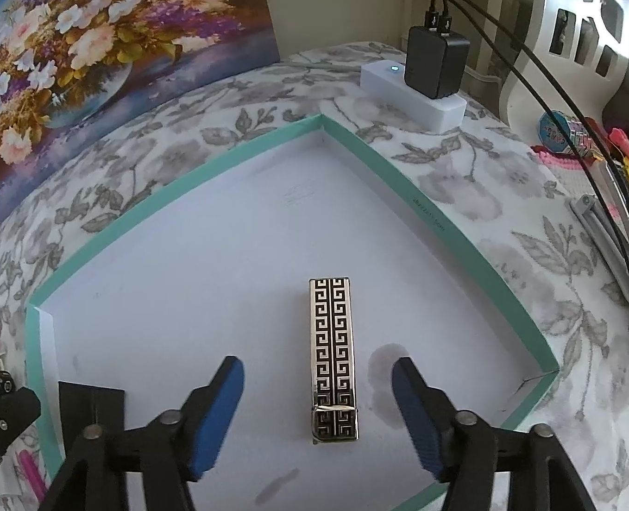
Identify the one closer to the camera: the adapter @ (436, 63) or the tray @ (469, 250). the tray
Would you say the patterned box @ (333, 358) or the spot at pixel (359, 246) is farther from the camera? the spot at pixel (359, 246)
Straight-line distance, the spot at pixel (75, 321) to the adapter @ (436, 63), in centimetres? around 35.5 cm
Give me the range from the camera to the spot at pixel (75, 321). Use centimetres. around 15.9 cm
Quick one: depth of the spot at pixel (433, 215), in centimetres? around 15.1 cm
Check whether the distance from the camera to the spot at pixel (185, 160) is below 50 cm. yes
